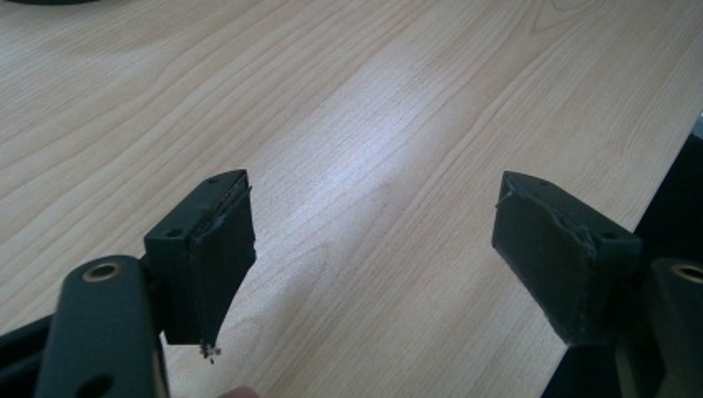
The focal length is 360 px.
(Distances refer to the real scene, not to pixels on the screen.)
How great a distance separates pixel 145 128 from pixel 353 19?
0.13m

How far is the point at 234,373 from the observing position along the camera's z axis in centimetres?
13.5

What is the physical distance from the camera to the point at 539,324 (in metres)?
0.15

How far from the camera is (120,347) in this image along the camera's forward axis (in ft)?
0.17

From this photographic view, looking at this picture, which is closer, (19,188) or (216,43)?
(19,188)

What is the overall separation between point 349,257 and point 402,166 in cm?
5.2

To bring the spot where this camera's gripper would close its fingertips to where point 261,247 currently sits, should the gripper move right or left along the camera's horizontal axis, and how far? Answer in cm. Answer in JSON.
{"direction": "left", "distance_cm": 4.3}

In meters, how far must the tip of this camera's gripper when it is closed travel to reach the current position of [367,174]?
0.06

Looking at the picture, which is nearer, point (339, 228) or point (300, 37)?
point (339, 228)

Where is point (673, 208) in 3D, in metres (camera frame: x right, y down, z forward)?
(0.159, 0.004, 0.176)

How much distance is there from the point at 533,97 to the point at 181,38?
7.66 inches

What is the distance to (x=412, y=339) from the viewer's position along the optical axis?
0.473 feet

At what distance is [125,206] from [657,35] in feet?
1.03

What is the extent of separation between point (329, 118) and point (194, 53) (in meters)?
0.08

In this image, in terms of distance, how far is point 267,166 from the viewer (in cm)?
16.9

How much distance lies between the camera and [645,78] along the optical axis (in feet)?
0.68

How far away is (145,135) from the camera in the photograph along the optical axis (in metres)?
0.17

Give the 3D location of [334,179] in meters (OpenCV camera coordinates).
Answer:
(-0.008, -0.009, 0.169)

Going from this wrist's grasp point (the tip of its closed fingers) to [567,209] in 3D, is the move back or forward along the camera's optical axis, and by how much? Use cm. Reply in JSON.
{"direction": "back", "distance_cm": 2.6}

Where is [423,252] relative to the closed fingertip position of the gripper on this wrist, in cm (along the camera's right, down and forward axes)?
(2.7, 2.8, 5.1)

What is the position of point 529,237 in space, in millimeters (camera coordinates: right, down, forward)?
(45, 10, 91)

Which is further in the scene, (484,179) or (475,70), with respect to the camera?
(475,70)

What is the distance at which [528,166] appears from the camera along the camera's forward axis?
179 millimetres

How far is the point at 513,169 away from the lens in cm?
17.8

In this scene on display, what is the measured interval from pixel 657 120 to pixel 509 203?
16.5 centimetres
